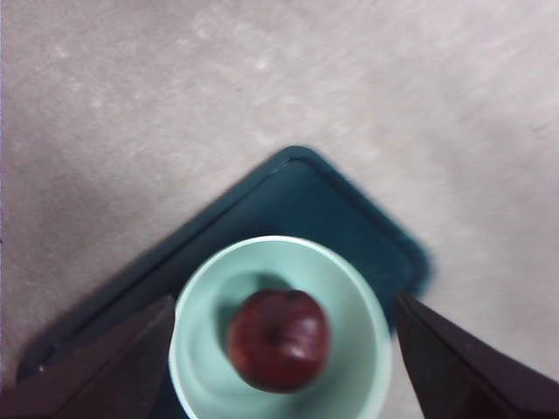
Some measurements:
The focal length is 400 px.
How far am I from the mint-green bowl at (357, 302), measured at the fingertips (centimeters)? 14.0 cm.
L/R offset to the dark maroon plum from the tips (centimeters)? Left 0.5 cm.
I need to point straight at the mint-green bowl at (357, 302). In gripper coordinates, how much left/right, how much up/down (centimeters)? Right 4.5 cm, down 7.3 cm.
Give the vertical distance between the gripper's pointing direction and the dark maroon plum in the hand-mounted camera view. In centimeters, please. Down 7.8 cm.
